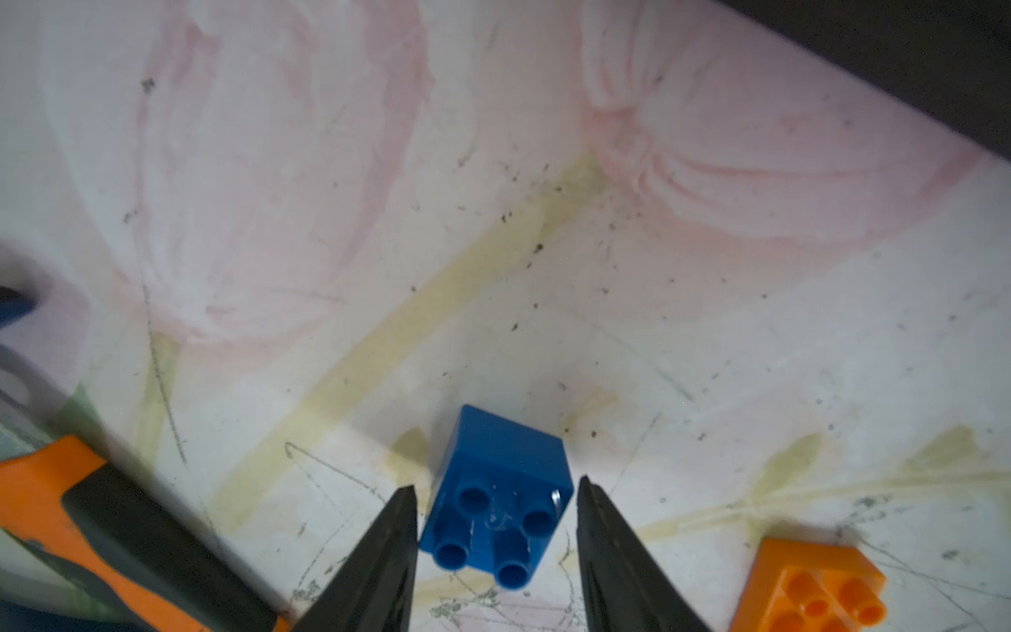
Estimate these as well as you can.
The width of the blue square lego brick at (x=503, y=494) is 3.0 centimetres.
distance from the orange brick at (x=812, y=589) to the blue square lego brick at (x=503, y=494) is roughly 9.9 centimetres
